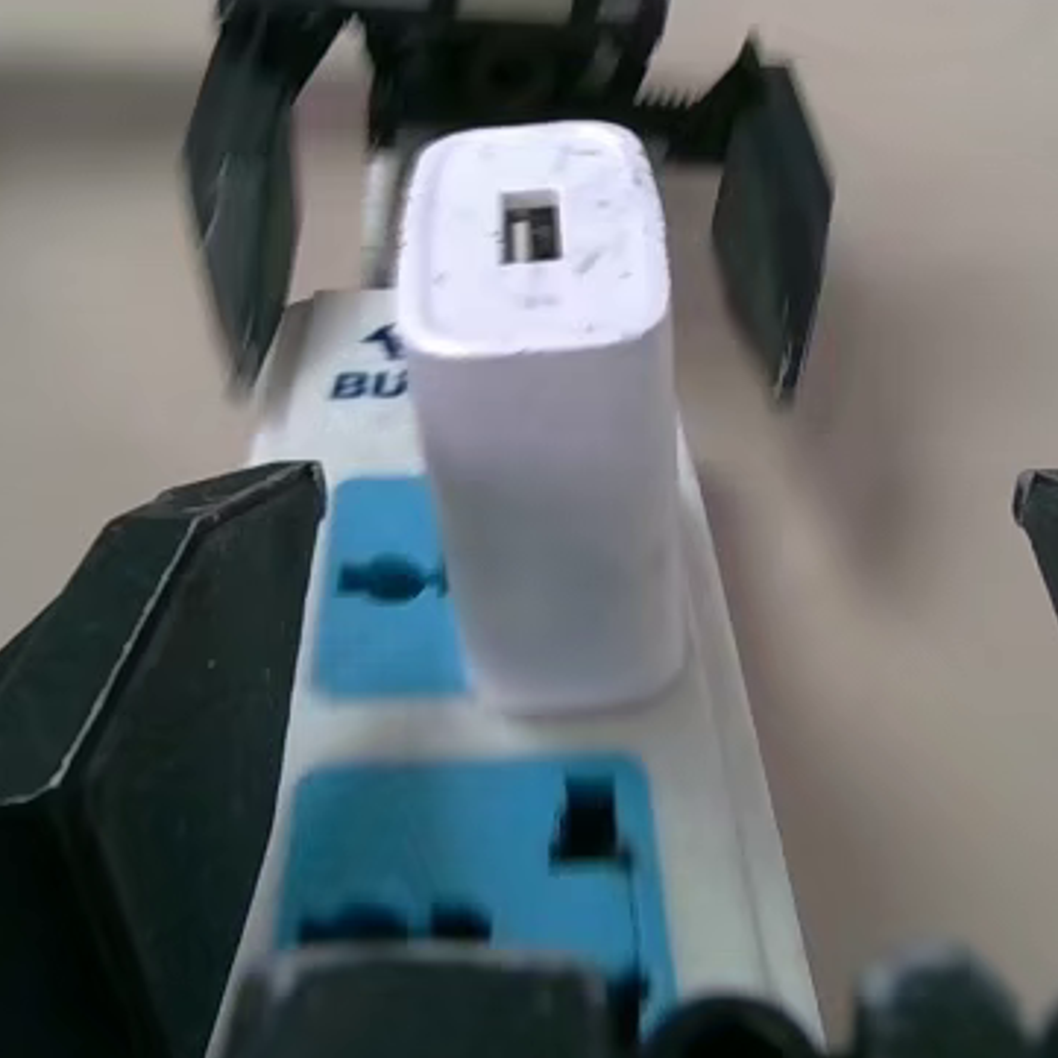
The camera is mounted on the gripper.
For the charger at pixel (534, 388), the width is 23 millimetres.
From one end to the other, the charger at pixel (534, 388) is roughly 62 millimetres.
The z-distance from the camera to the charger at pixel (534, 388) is 100 millimetres.
